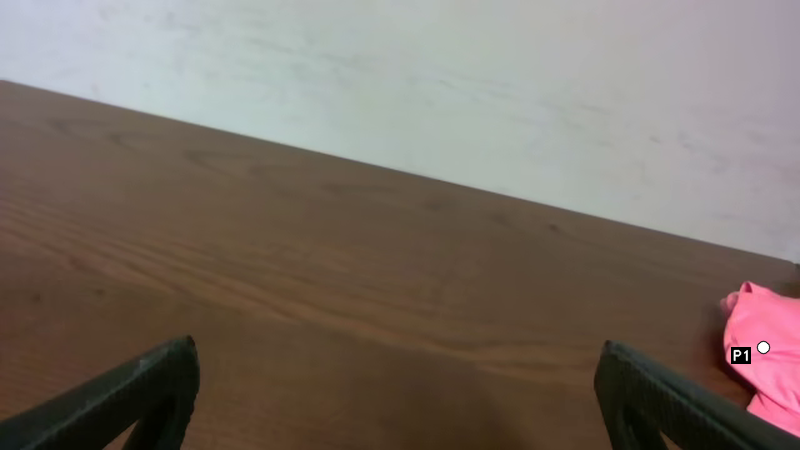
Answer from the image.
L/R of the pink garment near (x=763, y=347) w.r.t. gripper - Right
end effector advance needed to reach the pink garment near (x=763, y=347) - 21cm
